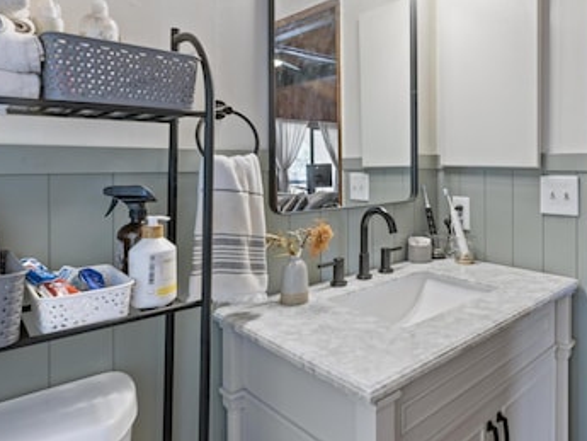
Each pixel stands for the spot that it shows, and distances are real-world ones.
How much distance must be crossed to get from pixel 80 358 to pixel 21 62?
60 centimetres

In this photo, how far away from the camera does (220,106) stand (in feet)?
3.72

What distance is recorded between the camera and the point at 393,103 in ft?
5.10

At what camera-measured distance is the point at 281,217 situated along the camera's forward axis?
4.29 feet

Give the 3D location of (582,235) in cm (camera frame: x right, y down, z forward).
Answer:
(88, 5, 129)

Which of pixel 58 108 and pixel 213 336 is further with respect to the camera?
pixel 213 336

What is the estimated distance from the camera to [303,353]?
92 centimetres

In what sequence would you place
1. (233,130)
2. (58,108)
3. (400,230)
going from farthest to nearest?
(400,230)
(233,130)
(58,108)

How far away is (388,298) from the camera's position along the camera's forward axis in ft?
4.61

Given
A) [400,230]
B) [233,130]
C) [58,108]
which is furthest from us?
[400,230]

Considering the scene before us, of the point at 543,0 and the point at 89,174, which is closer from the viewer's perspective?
the point at 89,174

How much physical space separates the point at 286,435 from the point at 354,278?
0.51m

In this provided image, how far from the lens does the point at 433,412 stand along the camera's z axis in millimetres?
925

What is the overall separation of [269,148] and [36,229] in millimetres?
530

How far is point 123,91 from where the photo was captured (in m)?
0.78

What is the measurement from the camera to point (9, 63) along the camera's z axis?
0.70m

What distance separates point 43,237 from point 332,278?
0.70 m

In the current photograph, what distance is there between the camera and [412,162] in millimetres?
1625

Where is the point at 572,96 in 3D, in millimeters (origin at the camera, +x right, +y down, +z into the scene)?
(859, -380, 1263)

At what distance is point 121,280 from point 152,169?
294 mm

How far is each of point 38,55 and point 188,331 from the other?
2.24 ft

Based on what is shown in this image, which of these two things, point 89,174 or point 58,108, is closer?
point 58,108

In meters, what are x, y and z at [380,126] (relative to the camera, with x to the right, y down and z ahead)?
(0.30, -0.32, 1.53)
